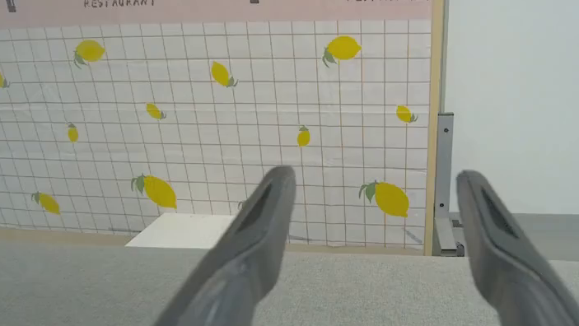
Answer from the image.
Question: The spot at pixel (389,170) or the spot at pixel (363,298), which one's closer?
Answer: The spot at pixel (363,298)

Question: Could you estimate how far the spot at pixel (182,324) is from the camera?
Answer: 7.1 centimeters

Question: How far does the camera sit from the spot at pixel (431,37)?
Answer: 79.5 centimeters

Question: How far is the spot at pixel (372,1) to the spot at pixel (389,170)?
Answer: 37.6 centimeters

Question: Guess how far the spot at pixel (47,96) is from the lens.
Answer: 109.6 centimeters

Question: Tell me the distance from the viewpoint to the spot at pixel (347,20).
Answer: 83.1 centimeters

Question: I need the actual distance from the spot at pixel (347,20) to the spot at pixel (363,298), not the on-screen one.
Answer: 61.1 centimeters

